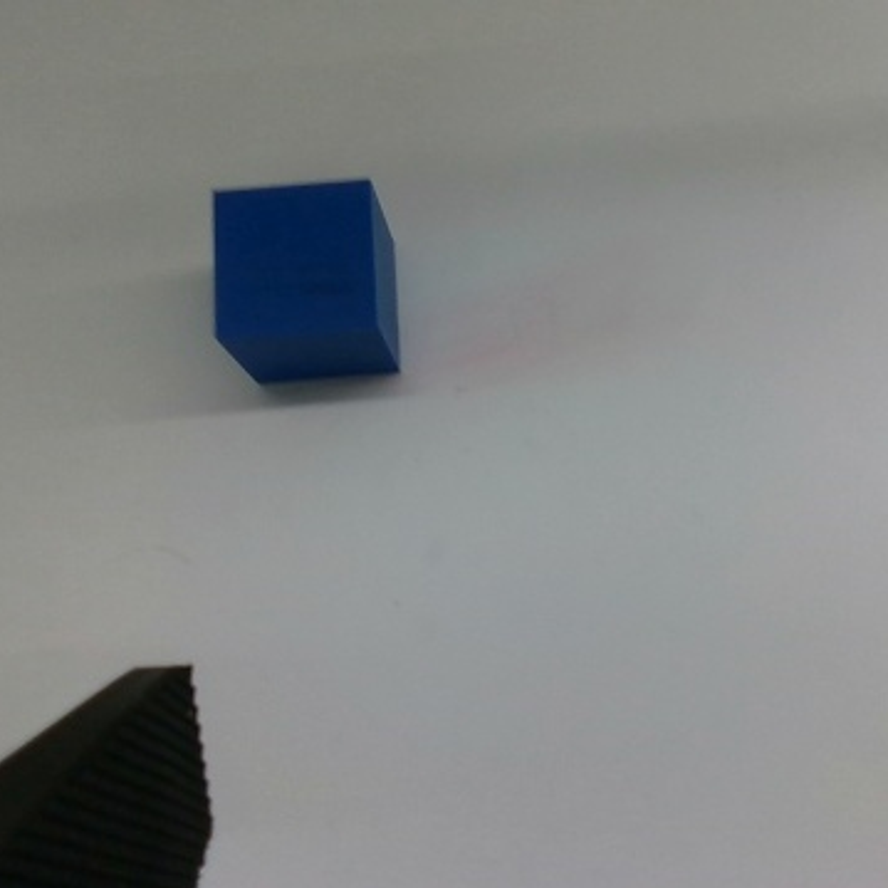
Question: Which vertical direction in the image takes the gripper toward the blue cube at (303, 243), down or up?
Answer: up

Question: Would the blue cube at (303, 243) have to move left to line up with the gripper?
Answer: no

Question: Does the gripper undershoot the blue cube at (303, 243) with its fingertips when it advances 20 inches in its pointing direction?
Answer: no

